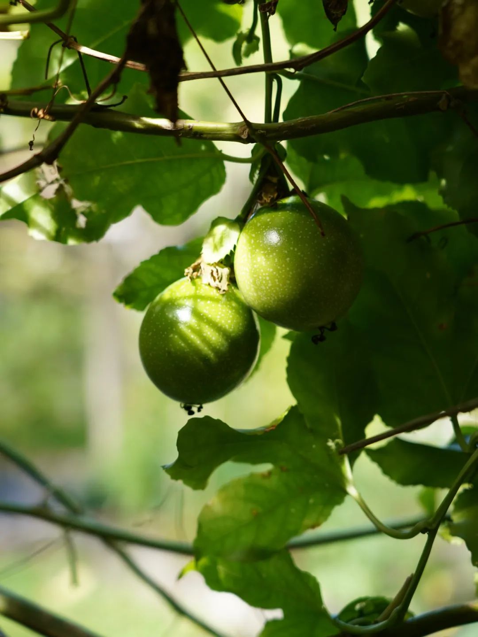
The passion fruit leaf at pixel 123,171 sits 468 mm from the camera.
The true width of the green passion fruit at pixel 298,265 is 54 mm.
